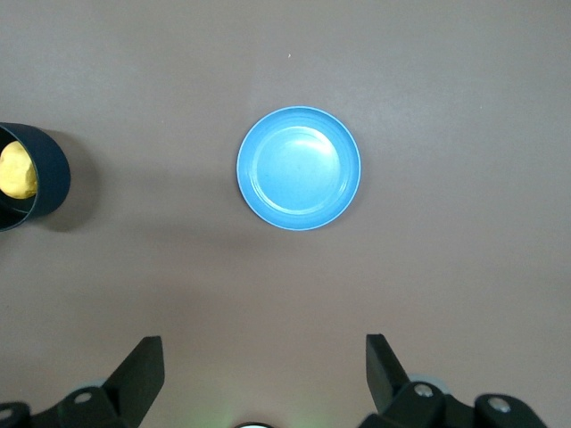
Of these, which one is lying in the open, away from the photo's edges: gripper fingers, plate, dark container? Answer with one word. Plate
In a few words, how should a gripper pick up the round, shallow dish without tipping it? Grip the rim, keep it level
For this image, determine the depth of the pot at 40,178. About 20.5 inches.
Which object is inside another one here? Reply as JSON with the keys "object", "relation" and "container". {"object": "yellow lump", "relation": "in", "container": "dark cup-like container"}
